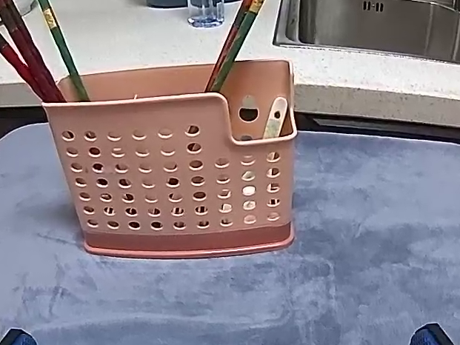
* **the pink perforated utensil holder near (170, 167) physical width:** 17.7cm
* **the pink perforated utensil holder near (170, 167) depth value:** 33.7cm
